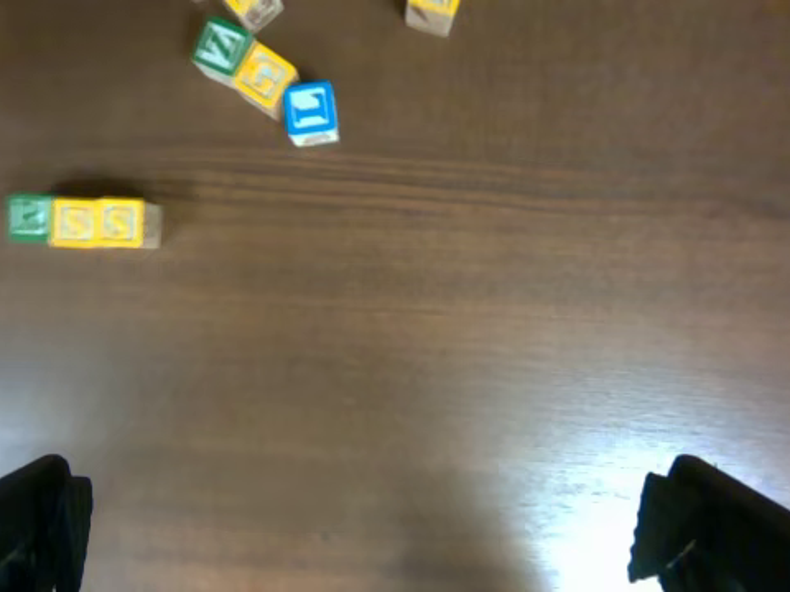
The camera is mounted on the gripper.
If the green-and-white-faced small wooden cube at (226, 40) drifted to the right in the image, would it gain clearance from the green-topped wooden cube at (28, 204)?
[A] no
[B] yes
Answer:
B
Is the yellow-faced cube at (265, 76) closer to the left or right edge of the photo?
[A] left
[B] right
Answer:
A
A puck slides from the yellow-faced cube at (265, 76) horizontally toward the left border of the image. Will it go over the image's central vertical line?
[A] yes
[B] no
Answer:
B
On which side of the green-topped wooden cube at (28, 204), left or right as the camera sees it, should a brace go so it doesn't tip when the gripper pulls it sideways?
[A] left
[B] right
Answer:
B
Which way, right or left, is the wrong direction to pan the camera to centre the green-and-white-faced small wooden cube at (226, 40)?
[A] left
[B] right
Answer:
B
